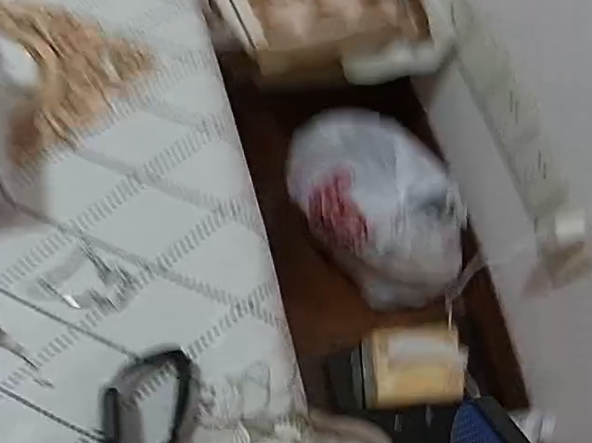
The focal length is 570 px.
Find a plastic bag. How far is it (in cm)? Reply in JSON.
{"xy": [379, 199], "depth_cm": 70.3}
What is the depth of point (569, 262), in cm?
60.4
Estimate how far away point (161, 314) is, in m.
0.360
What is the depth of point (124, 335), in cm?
35.3
